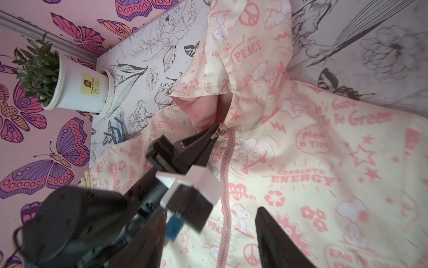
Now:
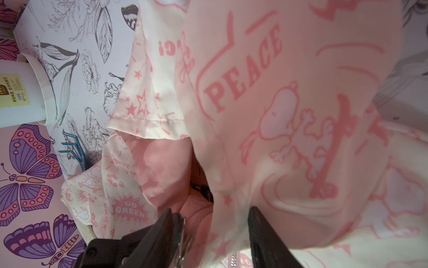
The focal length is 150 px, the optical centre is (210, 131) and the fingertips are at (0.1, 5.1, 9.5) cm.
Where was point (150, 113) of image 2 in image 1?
[199, 83]
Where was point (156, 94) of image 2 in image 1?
[204, 74]
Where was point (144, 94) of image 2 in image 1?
[195, 78]
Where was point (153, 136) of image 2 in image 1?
[198, 95]
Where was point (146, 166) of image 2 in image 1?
[193, 110]
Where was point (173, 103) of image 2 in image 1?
[212, 77]
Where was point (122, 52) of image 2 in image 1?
[179, 66]
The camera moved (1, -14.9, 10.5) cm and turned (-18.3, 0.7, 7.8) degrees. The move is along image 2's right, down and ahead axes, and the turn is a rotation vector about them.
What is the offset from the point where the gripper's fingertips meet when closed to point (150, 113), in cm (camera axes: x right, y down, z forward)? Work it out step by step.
In image 1: (199, 83)
Lens distortion: small, but non-square pixels can throw off triangulation
Depth by eye: about 13.5 cm
Right of the camera = (x - centre x) * depth / focal length = (150 - 210) * 13.5 / 150 = -5.4 cm
Down from the camera = (y - centre y) * depth / focal length = (113 - 131) * 13.5 / 150 = -1.6 cm
From the fingertips = (right, down, depth) - fingertips = (-5.4, -1.6, 13.5) - (0.1, 5.1, 9.5) = (-5.5, -6.7, 4.0) cm
Between the fingers? no
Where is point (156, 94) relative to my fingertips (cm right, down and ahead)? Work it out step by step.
In image 1: (204, 74)
Lens distortion: small, but non-square pixels can throw off triangulation
Depth by eye: about 12.3 cm
Right of the camera: about -4.4 cm
Down from the camera: about -2.8 cm
From the fingertips = (right, down, depth) - fingertips = (-4.4, -2.8, 12.3) - (0.1, 5.1, 9.5) = (-4.5, -7.9, 2.8) cm
Between the fingers? no
